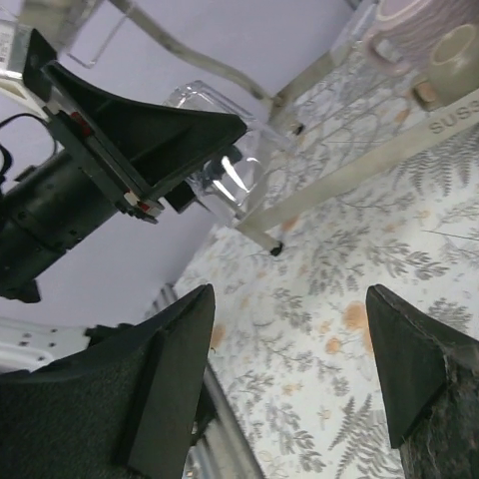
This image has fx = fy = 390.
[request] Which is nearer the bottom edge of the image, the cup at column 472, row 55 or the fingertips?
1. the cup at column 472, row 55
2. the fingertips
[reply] 2. the fingertips
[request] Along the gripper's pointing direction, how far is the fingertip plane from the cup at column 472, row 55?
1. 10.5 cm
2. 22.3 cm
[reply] 2. 22.3 cm
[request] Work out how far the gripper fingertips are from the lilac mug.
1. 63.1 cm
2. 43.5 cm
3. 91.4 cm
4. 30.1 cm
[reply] 4. 30.1 cm
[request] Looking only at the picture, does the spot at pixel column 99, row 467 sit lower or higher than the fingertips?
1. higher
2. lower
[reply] 2. lower
